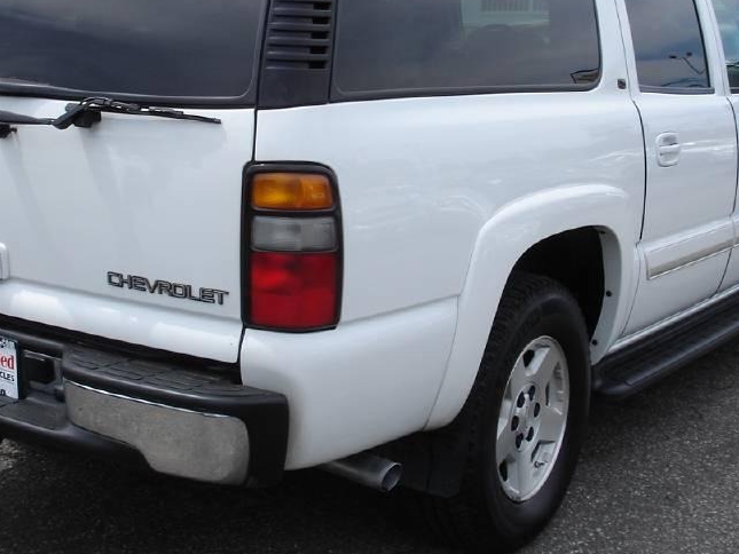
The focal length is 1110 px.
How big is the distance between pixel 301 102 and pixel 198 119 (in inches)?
9.3

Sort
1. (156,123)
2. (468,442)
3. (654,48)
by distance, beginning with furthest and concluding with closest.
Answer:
1. (654,48)
2. (468,442)
3. (156,123)

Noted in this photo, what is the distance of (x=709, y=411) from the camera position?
4.87 m

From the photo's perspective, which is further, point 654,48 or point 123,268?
point 654,48

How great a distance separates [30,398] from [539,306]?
1.45 meters

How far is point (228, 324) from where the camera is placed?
8.35ft

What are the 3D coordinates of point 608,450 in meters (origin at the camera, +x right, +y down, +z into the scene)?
(0.92, 0.66, 4.36)

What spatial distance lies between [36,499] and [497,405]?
5.20 feet

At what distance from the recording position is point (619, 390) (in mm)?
3863

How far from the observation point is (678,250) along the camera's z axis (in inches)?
162

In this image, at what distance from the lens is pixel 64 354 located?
106 inches

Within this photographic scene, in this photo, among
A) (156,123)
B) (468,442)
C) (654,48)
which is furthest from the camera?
(654,48)

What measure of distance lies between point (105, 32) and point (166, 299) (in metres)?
0.68

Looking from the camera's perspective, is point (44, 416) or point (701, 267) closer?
point (44, 416)

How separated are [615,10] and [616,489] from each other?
5.45 ft

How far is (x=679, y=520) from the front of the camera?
12.3 feet

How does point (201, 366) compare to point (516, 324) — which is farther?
point (516, 324)

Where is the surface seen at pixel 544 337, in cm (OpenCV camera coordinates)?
(53, 18, 342)

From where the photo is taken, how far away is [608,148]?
11.6ft

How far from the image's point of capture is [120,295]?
267cm

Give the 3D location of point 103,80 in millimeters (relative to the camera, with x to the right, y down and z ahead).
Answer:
(-644, -476, 2650)

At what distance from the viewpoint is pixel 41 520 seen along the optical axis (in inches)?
138

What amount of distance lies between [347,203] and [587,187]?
1.13 meters
